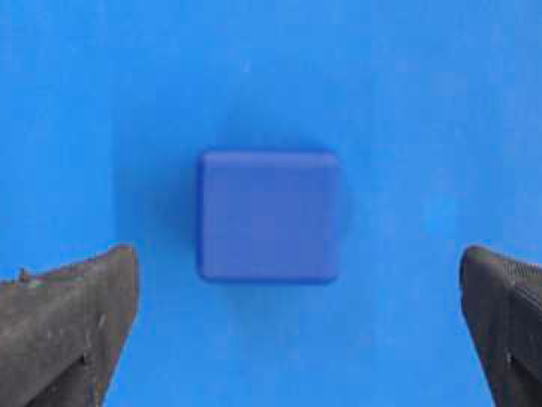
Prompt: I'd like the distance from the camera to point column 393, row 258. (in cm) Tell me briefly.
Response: That's 30.9 centimeters.

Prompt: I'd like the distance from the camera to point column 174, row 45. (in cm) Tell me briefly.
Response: That's 30.3 centimeters.

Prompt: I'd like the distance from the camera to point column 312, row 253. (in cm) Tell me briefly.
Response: That's 26.7 centimeters.

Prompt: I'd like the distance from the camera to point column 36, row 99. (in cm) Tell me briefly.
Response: That's 30.5 centimeters.

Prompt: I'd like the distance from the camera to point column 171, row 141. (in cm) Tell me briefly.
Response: That's 30.6 centimeters.

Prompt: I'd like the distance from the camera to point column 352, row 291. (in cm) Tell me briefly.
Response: That's 31.0 centimeters.

